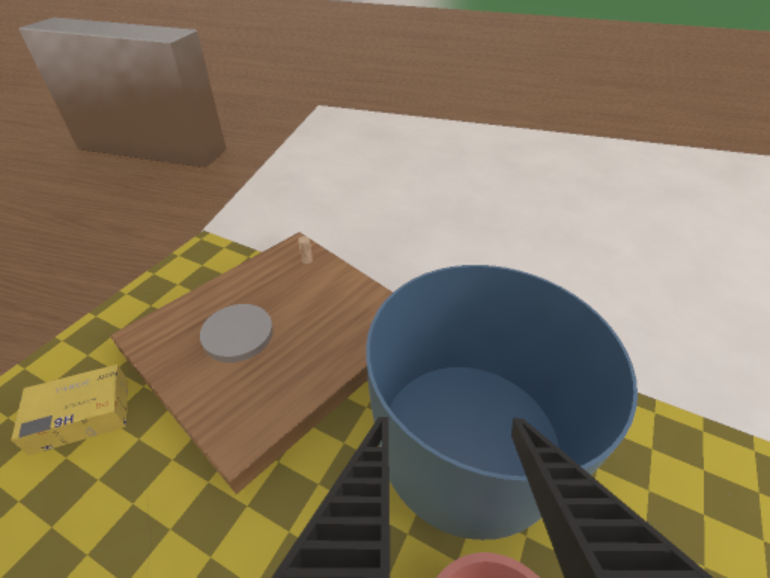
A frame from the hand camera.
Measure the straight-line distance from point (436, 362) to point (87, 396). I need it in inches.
~8.2 inches
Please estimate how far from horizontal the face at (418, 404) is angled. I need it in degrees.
~0°
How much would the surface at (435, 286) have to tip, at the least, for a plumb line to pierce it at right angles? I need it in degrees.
~88°
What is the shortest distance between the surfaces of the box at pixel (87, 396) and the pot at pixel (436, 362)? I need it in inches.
~5.8 inches
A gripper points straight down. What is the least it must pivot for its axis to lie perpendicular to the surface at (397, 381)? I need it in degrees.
~82°
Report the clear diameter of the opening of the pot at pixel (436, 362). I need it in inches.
~4.5 inches
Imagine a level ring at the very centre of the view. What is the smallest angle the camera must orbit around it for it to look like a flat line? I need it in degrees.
~44°
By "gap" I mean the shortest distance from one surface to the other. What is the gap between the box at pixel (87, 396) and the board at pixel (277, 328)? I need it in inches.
~0.3 inches
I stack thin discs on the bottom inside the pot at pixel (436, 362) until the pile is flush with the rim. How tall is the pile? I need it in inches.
~3.2 inches
